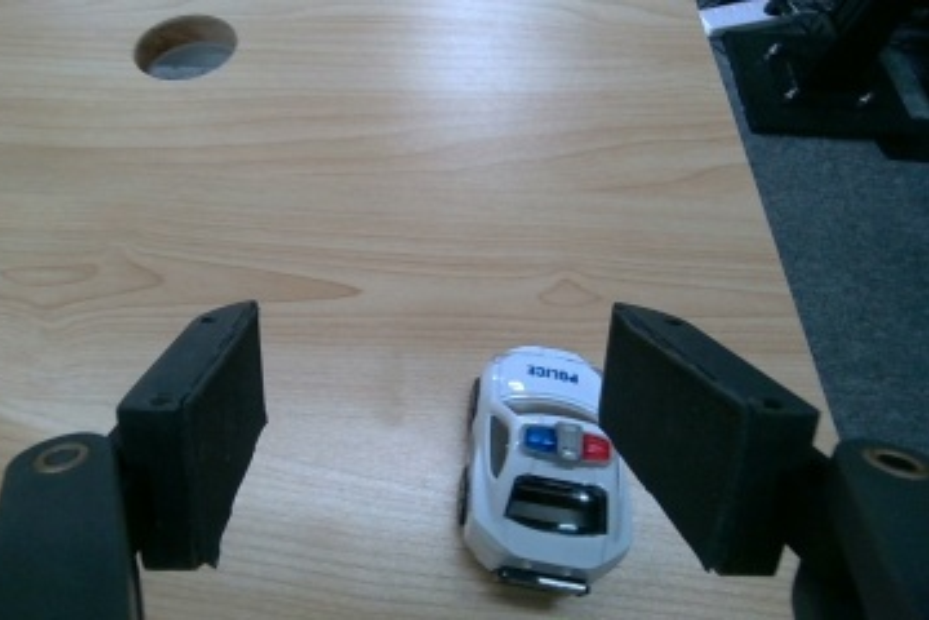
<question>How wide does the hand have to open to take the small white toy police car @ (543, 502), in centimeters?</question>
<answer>The small white toy police car @ (543, 502) measures 3.7 cm across.</answer>
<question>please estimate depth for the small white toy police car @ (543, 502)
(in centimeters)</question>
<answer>Seen from the camera, the small white toy police car @ (543, 502) lies at a depth of 13.5 cm.</answer>
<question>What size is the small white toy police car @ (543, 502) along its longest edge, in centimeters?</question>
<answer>The maximum extent of the small white toy police car @ (543, 502) is roughly 6.5 cm.</answer>
